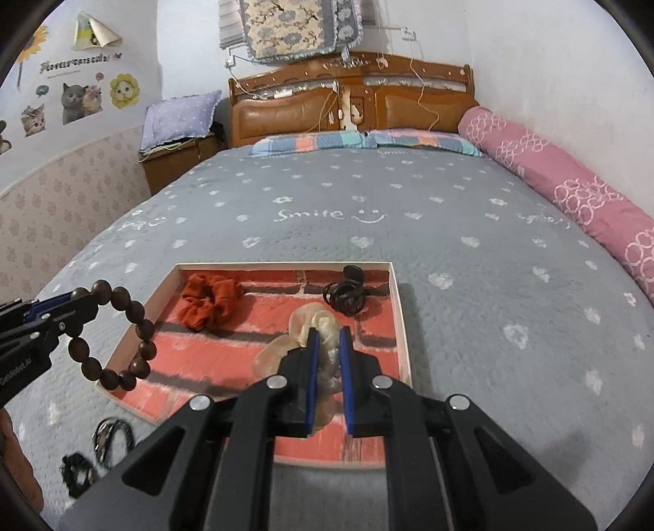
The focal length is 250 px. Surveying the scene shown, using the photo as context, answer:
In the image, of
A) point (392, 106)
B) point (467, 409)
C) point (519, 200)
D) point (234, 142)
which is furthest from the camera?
point (234, 142)

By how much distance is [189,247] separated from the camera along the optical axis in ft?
1.531

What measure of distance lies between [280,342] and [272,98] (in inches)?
72.52

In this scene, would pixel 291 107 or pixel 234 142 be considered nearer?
pixel 291 107

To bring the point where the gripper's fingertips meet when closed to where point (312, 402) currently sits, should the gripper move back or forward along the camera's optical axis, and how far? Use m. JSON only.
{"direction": "back", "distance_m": 0.056}

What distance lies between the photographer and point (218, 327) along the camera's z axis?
28.5 cm

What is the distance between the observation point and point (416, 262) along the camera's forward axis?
374 millimetres

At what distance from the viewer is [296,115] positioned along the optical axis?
144.0 cm

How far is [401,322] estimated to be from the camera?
239 millimetres

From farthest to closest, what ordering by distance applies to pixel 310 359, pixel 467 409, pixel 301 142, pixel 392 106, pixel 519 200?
pixel 392 106 > pixel 301 142 > pixel 519 200 > pixel 310 359 > pixel 467 409

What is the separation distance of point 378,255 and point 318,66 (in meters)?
1.676

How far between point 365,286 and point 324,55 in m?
1.755

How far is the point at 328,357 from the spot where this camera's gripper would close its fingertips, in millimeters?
16

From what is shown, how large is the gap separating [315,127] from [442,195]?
1.186m

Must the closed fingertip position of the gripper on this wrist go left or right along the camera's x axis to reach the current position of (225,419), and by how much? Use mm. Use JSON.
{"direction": "left", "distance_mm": 34}

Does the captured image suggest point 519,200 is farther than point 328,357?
Yes

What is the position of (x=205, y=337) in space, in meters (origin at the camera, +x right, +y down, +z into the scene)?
(-0.149, 0.084, 0.273)

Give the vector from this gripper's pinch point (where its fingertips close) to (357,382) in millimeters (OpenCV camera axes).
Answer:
(9, 4, -47)

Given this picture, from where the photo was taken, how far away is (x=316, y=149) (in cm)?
119.2

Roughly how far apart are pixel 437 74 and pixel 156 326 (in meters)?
2.020

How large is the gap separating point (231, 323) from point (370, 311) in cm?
17.0

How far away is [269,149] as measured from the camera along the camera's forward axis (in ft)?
3.979

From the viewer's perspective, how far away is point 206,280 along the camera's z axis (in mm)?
314

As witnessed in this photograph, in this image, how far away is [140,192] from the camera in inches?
58.74

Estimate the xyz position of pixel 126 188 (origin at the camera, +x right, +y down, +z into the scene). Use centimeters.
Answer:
(-147.7, -58.7, 133.6)

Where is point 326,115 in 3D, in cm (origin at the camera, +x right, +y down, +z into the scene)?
(-0.9, -99.4, 143.0)
